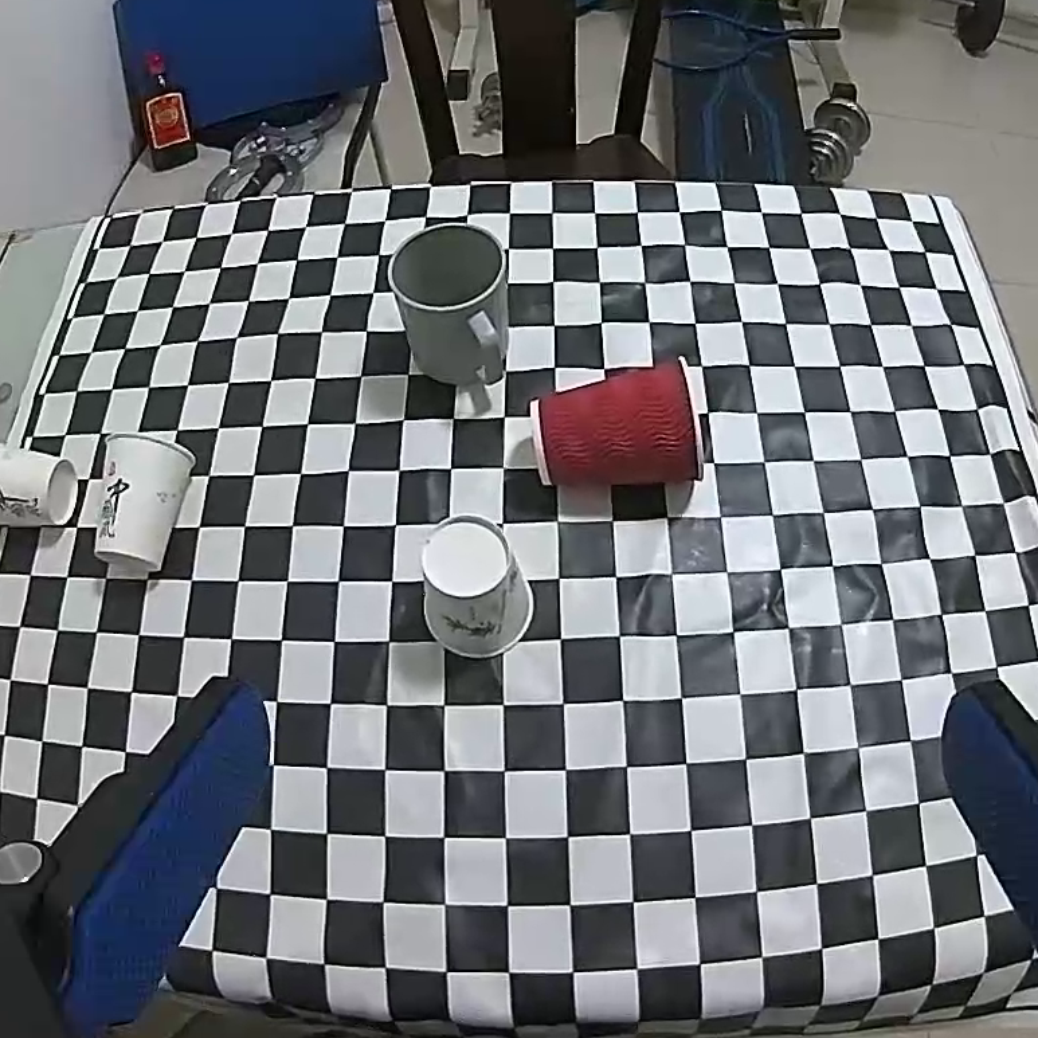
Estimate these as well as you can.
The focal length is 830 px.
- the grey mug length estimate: 12.0 cm
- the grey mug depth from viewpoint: 60.4 cm
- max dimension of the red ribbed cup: 10.7 cm
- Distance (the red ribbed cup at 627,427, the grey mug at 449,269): 18.9 cm
